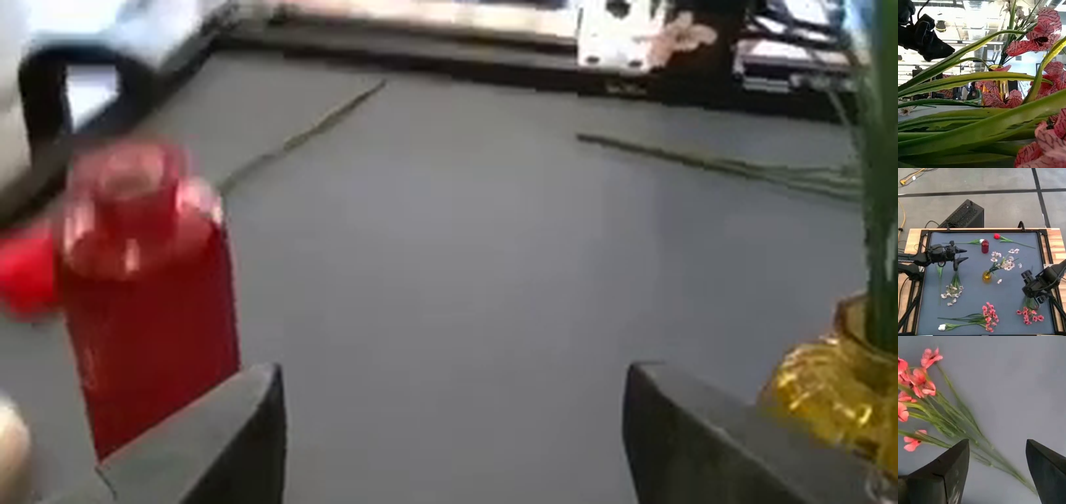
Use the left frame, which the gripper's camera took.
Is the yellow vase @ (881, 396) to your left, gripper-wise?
No
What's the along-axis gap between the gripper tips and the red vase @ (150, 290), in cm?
Roughly 12.7 cm ahead of the tips.
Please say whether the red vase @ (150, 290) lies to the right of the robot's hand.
No
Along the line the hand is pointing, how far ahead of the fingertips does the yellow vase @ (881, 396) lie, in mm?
100 mm more.
